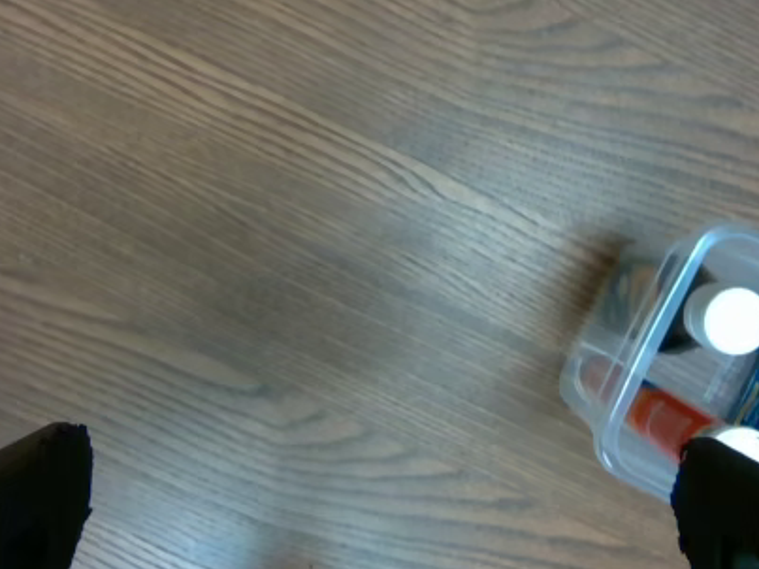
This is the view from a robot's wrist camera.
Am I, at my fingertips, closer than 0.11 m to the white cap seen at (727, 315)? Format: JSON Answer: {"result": false}
